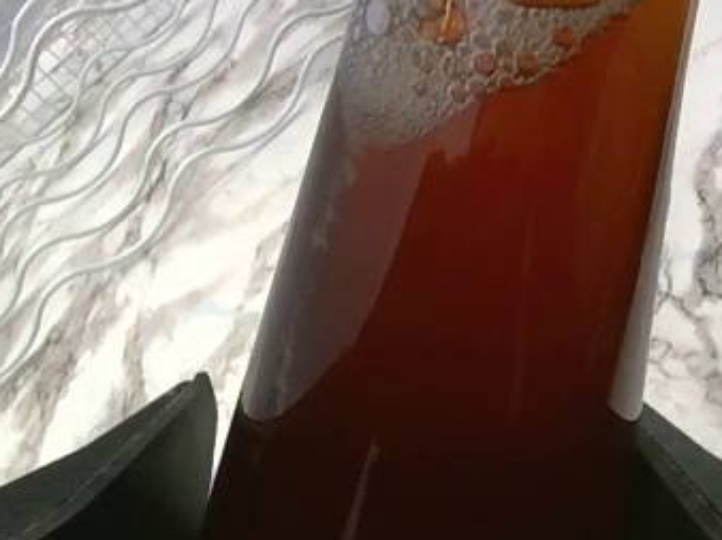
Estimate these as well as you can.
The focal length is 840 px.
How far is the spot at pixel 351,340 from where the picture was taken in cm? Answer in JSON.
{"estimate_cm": 9.2}
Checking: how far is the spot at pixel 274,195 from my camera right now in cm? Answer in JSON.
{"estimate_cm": 43.2}
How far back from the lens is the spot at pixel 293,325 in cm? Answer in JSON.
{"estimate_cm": 9.9}
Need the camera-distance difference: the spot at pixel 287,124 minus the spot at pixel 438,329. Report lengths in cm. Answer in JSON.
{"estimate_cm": 37.1}
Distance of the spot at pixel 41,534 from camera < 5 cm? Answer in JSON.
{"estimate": false}
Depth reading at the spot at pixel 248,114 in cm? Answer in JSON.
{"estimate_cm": 48.0}
